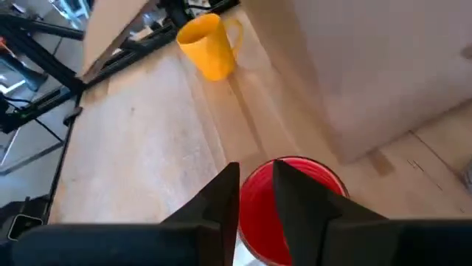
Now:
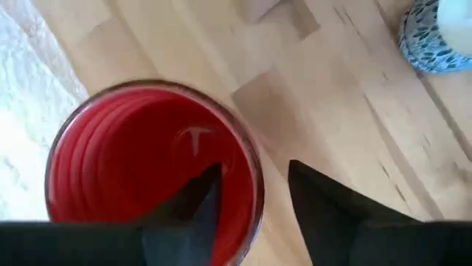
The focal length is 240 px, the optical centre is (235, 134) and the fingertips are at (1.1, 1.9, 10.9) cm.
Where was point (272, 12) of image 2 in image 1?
[359, 159]
